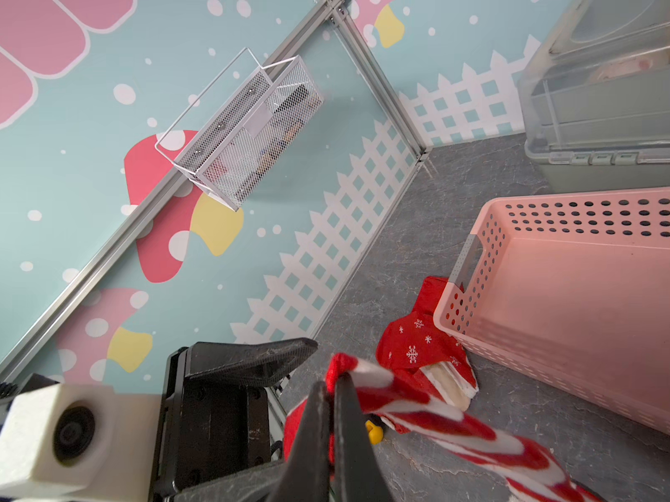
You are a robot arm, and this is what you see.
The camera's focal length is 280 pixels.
> So how far away from us is pixel column 8, row 95 in this picture? Report lengths in inches. Return JSON.
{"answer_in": 15.3}
> So how far away from us is pixel column 12, row 352 in this picture? Report lengths in inches. Return JSON.
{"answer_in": 16.3}
> So how far away from us is pixel column 602, row 70 in this picture? Report lengths in inches. Return JSON.
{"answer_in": 11.4}
